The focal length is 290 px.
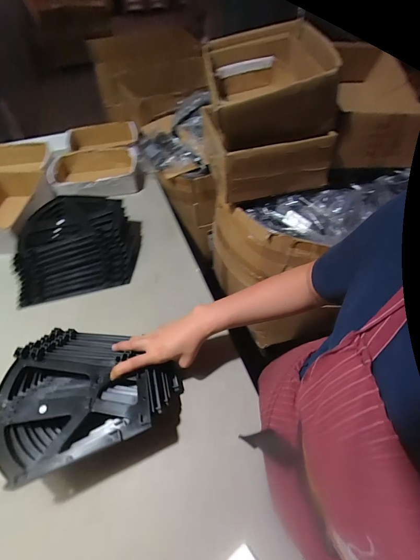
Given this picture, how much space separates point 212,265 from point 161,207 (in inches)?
11.88

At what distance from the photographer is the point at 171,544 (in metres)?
0.497

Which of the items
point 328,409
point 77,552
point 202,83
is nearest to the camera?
point 328,409

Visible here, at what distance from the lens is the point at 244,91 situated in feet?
2.532

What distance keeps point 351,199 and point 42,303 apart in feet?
2.494

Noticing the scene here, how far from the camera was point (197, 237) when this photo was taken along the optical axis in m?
1.048

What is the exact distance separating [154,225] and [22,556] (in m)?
0.723

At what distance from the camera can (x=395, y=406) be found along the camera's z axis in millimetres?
246

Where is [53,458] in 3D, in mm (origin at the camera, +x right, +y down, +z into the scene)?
(-221, 251, 412)

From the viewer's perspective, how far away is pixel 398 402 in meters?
0.246

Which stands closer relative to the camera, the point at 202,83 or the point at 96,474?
the point at 96,474

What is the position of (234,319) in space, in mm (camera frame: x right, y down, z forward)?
(43, 68, 504)

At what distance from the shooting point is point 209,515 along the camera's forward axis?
1.737 ft

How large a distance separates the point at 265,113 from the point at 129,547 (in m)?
0.809

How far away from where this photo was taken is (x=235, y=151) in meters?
0.588

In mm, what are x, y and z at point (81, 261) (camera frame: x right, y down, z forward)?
(-308, -44, 700)

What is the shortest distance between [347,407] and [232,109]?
1.691 feet

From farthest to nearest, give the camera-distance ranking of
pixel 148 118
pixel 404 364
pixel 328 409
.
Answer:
pixel 148 118, pixel 328 409, pixel 404 364

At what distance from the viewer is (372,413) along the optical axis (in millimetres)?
239

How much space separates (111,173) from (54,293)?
0.532 metres

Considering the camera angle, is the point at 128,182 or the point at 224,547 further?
the point at 128,182

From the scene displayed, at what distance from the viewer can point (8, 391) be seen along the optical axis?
1.618 ft

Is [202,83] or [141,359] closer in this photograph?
[141,359]
